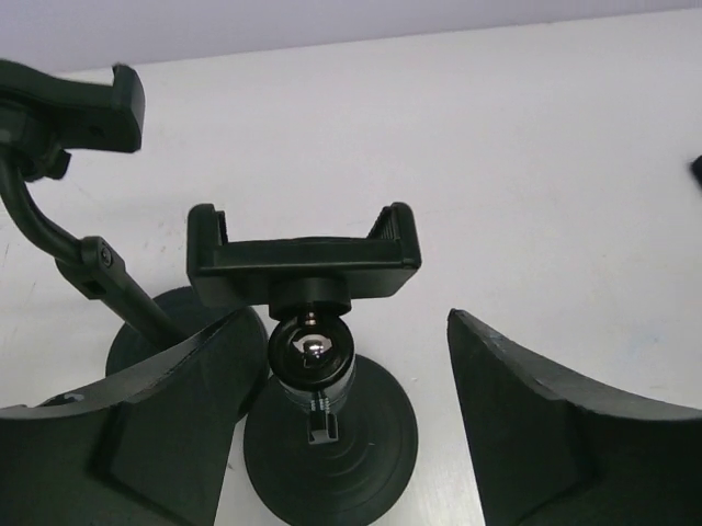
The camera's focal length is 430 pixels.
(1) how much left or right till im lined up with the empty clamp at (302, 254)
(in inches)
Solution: 0.5 in to the left
